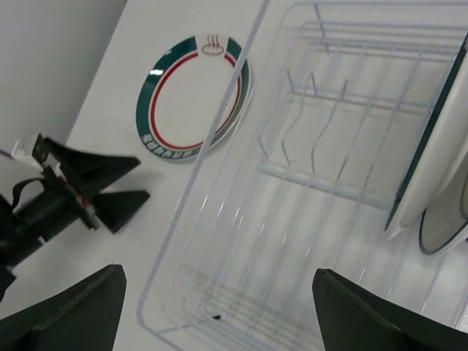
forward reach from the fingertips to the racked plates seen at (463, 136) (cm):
11.5
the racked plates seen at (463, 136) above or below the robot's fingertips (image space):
above
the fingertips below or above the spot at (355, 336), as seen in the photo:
above
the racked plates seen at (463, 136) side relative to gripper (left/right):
right
